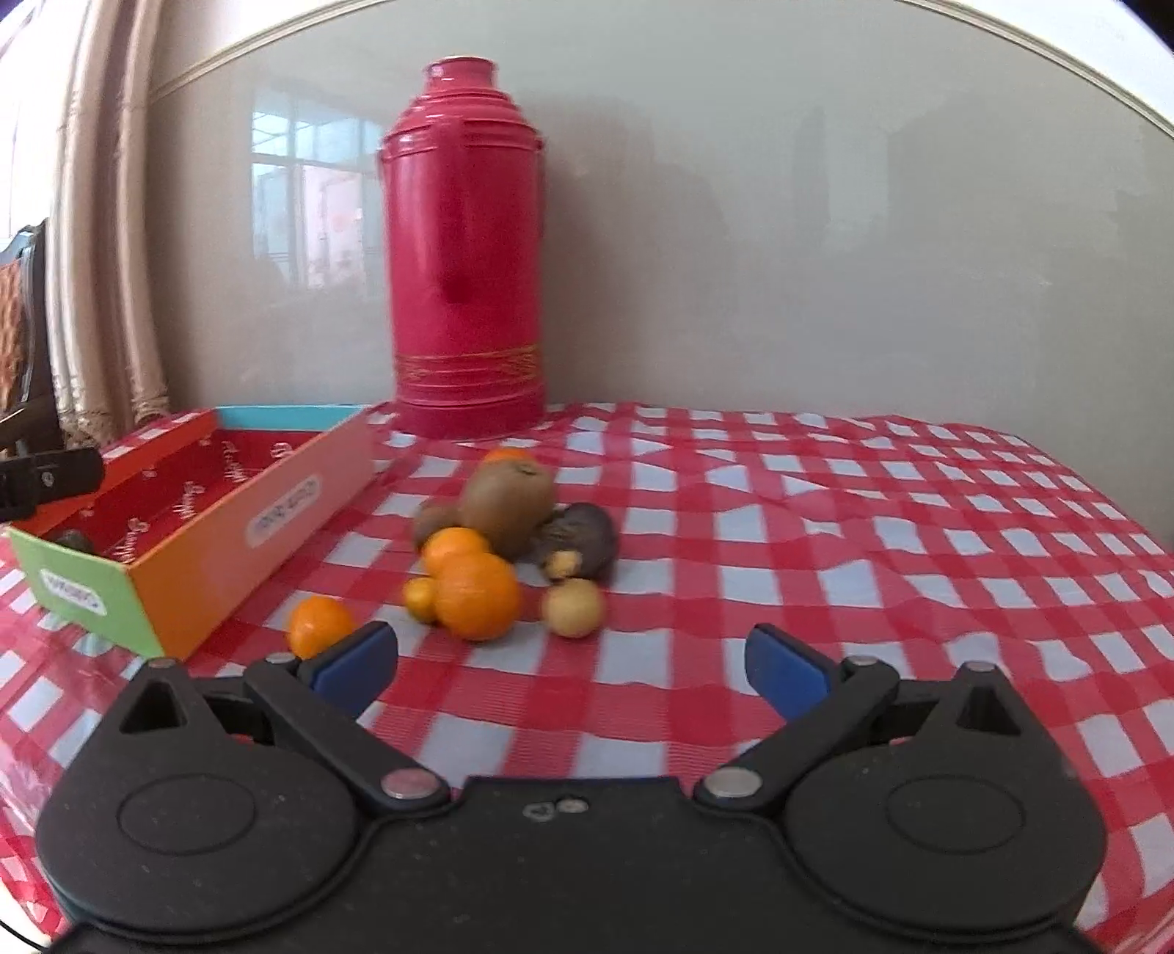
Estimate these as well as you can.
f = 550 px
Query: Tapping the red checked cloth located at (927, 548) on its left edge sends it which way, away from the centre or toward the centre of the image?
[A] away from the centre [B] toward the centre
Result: [A]
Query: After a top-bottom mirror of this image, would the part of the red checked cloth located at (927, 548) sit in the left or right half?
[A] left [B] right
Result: [B]
